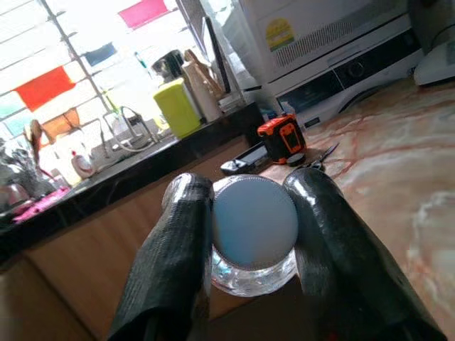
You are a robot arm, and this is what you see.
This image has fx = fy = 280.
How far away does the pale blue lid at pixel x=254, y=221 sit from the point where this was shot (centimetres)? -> 9
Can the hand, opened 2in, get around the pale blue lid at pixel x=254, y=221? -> Yes
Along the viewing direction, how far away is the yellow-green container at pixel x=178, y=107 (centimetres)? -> 113
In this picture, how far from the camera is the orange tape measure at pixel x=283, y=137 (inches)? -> 25
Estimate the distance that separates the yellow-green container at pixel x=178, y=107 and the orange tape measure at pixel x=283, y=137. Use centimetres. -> 61
